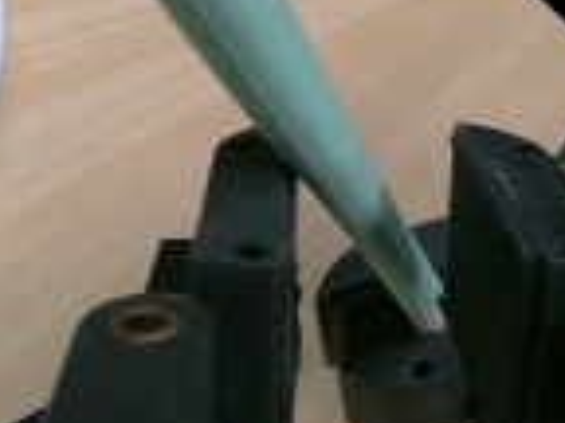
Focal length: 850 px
Operator: Can you tell how far the spot at (323, 311) is from the camera?
Robot: Approx. 13.7 cm.
Operator: Checking: how far is the spot at (229, 201) from my camera right now?
Robot: Approx. 9.0 cm.
Operator: Which of the spot at (484, 377) and the spot at (68, 201) is at the front, depth-wise?
Robot: The spot at (484, 377).
Operator: Distance from the spot at (68, 201) to the spot at (484, 377)?
Robot: Approx. 13.1 cm.
Operator: In this image, is the spot at (5, 37) over 50 cm away from the camera? (yes/no)
Robot: No.
Operator: Is it more than 40 cm from the camera to the spot at (221, 92)? (yes/no)
Robot: No.
Operator: the depth at the spot at (151, 88)?
Robot: Approx. 24.1 cm.
